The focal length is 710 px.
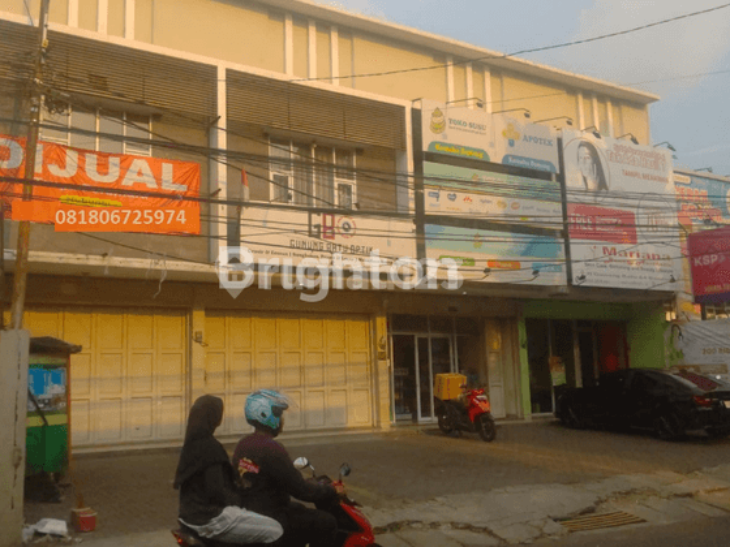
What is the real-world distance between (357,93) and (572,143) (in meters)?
6.22

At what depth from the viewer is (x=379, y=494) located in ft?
31.0

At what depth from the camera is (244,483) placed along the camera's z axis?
4.47m

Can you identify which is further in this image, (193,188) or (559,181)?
(559,181)

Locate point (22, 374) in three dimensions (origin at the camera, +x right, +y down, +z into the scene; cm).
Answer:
(-342, 101, 693)

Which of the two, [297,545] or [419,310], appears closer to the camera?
[297,545]

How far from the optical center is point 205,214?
41.5 feet

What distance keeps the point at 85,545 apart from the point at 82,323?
6.38m

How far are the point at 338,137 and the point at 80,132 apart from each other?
6106mm

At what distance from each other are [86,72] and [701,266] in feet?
52.0

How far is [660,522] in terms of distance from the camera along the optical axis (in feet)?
28.5

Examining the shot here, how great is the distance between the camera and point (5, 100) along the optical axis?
11198 millimetres

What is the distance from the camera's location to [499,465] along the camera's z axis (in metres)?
11.6

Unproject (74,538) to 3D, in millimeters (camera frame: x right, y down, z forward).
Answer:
(-2967, 2714, 7110)

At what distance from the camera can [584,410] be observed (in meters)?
16.3

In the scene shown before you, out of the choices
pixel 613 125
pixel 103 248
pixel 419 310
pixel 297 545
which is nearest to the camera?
pixel 297 545

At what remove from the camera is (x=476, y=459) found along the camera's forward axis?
1213 centimetres

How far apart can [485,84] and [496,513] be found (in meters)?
15.7

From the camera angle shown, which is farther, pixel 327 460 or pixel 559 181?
pixel 559 181

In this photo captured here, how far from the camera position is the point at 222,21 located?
57.3ft

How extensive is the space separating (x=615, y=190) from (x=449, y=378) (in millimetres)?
7205

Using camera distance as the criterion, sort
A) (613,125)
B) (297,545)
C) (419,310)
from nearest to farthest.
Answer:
(297,545)
(419,310)
(613,125)

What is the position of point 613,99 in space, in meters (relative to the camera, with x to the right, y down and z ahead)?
(8.51, -5.97, 24.52)
